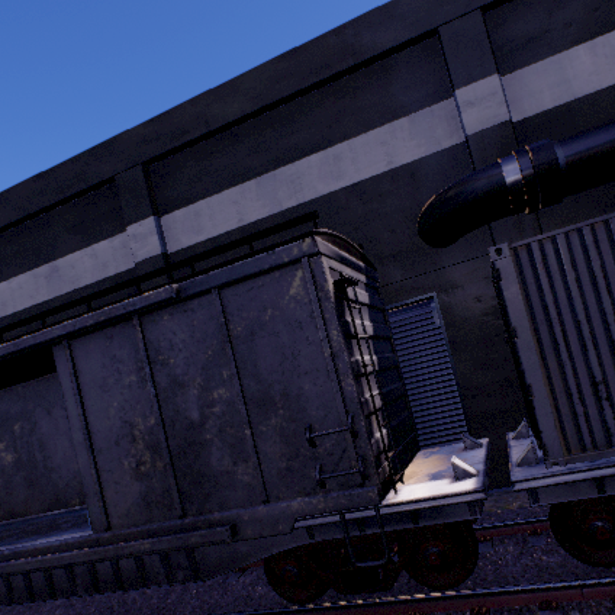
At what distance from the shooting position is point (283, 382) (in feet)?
19.5

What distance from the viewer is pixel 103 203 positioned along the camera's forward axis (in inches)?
556

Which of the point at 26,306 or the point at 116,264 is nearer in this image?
the point at 116,264

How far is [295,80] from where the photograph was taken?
1172cm

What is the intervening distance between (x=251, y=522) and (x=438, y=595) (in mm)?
2535

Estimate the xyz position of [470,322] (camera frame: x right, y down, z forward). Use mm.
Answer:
(3614, 350, 9904)

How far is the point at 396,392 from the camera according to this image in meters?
7.50

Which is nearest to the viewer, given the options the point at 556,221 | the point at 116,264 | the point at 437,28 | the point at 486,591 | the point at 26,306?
the point at 486,591

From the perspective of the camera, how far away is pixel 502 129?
9777 millimetres

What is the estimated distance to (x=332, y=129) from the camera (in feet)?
37.8

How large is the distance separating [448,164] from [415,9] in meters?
3.41

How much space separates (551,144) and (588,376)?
16.6 ft

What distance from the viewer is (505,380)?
9.51 meters

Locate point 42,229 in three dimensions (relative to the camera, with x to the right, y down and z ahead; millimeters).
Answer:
(-7693, -2179, 14961)

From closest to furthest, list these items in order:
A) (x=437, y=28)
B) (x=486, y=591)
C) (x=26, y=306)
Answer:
(x=486, y=591) < (x=437, y=28) < (x=26, y=306)

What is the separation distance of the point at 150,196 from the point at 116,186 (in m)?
1.36

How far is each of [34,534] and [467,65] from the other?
12597mm

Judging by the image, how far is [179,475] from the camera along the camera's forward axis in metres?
6.47

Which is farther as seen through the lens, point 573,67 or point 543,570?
point 573,67

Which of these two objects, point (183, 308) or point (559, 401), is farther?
point (183, 308)

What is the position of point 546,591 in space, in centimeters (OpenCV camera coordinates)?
(273, 324, 473)

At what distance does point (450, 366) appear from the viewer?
10.3 metres

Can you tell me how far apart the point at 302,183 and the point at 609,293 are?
817 cm
